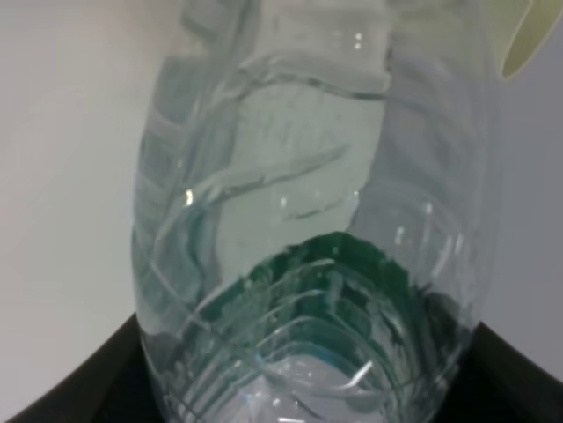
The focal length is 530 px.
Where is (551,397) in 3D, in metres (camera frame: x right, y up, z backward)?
(0.047, -0.031, -0.093)

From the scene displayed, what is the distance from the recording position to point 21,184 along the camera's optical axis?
197mm

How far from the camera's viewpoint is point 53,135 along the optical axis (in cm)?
19.6

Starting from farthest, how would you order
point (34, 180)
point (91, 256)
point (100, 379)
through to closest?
point (91, 256)
point (34, 180)
point (100, 379)

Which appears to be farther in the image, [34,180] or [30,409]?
[34,180]

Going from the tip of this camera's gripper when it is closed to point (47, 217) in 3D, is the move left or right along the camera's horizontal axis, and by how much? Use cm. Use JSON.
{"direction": "left", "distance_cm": 9.9}

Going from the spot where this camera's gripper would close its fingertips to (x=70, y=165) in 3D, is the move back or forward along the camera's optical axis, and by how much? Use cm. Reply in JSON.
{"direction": "forward", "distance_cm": 9.1}

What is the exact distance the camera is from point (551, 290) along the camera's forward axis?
31.0cm

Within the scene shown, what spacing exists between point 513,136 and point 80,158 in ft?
0.726

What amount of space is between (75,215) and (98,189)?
1.5 centimetres

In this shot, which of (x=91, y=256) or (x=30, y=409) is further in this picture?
(x=91, y=256)

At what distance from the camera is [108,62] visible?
196 mm

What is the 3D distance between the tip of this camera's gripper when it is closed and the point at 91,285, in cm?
17.7

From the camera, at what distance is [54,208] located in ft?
0.713

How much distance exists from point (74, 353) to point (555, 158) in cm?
27.5

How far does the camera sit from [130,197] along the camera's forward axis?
0.251 m

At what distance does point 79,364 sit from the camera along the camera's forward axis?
0.100 metres

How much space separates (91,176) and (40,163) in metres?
0.027

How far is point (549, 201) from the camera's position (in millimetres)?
297

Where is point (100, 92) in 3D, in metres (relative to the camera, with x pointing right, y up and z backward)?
(-0.067, 0.046, -0.202)

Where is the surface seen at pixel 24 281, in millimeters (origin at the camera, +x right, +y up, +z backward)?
(-108, -28, -227)

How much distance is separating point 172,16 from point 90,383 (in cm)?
15.3

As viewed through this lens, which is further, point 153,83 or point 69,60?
point 153,83

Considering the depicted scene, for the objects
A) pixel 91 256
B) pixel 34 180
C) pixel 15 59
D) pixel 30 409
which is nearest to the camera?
pixel 30 409

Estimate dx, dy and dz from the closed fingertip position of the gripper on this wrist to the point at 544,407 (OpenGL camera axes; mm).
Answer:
(42, -3, 25)

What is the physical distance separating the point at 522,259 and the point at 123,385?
0.263m

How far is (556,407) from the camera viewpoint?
0.092 m
